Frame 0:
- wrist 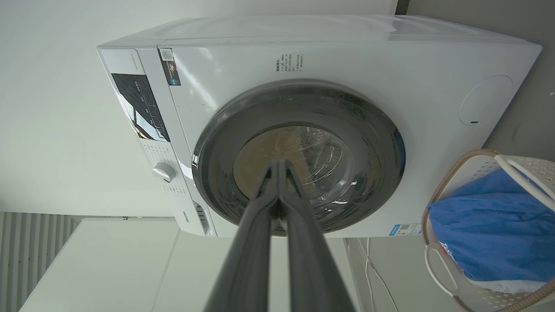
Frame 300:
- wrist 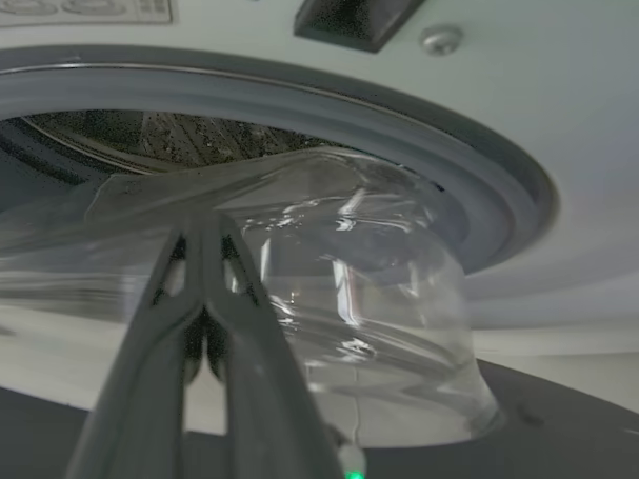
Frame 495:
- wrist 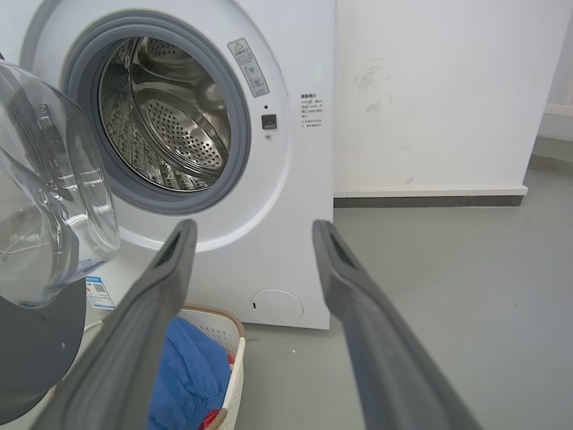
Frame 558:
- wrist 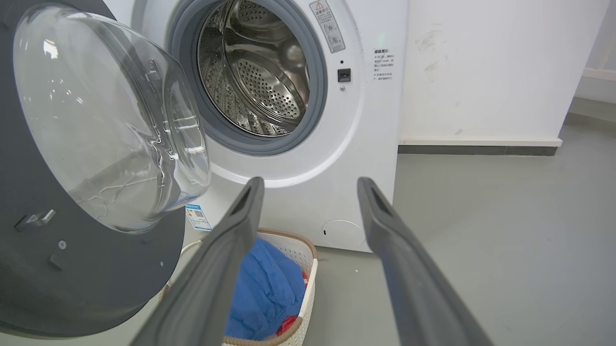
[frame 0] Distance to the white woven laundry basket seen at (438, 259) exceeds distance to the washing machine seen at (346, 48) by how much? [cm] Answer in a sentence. The white woven laundry basket seen at (438, 259) sits deeper in the scene than the washing machine seen at (346, 48), by 13.7 centimeters.
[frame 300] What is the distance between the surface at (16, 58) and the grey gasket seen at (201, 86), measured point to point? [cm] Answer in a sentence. distance from the surface at (16, 58) to the grey gasket seen at (201, 86) is roughly 5.4 centimeters
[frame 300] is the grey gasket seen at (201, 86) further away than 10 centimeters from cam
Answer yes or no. yes
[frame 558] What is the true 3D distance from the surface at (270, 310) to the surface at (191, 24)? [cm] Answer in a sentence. distance from the surface at (270, 310) to the surface at (191, 24) is roughly 60.0 centimeters
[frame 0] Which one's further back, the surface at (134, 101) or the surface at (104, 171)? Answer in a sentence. Of the surface at (134, 101) and the surface at (104, 171), the one farther from the camera is the surface at (104, 171).
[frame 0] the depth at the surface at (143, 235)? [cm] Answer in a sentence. The distance from the camera to the surface at (143, 235) is 140.3 centimeters.
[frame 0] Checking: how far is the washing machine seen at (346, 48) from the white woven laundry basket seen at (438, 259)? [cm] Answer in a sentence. Going straight from the washing machine seen at (346, 48) to the white woven laundry basket seen at (438, 259) covers 53.1 centimeters.
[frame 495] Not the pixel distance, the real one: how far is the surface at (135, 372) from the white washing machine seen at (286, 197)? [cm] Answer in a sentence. The vector from the surface at (135, 372) to the white washing machine seen at (286, 197) has a length of 44.3 centimeters.
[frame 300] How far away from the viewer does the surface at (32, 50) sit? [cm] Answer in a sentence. The camera is separated from the surface at (32, 50) by 12.6 centimeters.
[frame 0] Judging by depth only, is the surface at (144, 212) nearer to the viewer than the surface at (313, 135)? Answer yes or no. no
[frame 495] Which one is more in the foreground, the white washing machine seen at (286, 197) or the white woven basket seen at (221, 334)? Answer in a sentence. Comparing the white washing machine seen at (286, 197) with the white woven basket seen at (221, 334), the nearer to the camera is the white washing machine.
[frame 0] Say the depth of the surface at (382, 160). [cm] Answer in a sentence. From where the picture was taken, the surface at (382, 160) is about 46.1 centimeters away.
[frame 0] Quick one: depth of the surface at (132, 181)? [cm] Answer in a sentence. Measured from the camera, the surface at (132, 181) is 127.7 centimeters away.
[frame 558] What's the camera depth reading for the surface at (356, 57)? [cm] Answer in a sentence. The surface at (356, 57) appears at a camera distance of 39.4 centimeters.
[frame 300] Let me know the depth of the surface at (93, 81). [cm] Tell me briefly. The surface at (93, 81) is at a depth of 13.6 centimeters.
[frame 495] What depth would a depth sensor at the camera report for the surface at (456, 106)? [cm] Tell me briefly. The surface at (456, 106) sits 96.4 centimeters from the camera.
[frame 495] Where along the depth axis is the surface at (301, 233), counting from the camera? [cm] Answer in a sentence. Along the camera's viewing axis, the surface at (301, 233) is 53.4 centimeters out.
